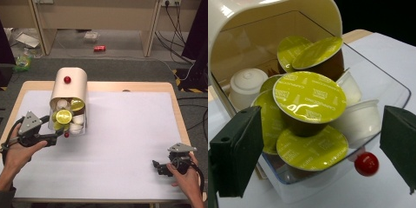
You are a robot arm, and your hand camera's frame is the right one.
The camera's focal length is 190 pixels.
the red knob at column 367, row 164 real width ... 16 mm
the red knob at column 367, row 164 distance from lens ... 130 mm
